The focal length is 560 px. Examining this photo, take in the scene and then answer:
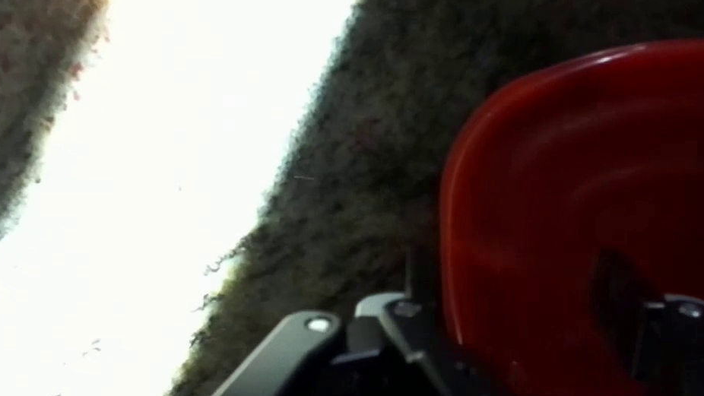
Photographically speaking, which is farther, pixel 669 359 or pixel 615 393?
pixel 615 393

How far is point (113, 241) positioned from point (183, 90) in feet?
0.195

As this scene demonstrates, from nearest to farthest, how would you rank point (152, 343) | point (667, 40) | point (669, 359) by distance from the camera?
point (669, 359)
point (667, 40)
point (152, 343)

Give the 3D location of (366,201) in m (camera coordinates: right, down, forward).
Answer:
(0.006, 0.001, 0.207)

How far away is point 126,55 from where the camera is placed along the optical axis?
19.6 cm

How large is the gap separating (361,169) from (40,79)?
109mm

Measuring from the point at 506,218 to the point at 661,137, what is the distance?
2.52 inches

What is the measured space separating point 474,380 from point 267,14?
0.481 feet

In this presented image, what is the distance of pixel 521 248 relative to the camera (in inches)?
7.83

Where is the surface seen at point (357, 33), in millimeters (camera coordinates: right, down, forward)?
(2, -57, 195)

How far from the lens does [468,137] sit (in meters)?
0.187

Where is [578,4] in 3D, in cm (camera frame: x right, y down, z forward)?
(8.0, -6.9, 19.5)

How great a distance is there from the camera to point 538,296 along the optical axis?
20.1cm

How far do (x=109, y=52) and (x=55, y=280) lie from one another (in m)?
0.083

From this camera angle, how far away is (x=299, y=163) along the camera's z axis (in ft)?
0.668

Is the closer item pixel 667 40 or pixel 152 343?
pixel 667 40

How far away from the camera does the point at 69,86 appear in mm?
197

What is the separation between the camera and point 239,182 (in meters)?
0.205

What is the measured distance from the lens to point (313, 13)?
19.4 centimetres

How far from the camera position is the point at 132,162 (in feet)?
0.665

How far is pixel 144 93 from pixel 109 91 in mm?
11

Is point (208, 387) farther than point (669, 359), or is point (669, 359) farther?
point (208, 387)

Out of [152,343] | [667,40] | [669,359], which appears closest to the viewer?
[669,359]
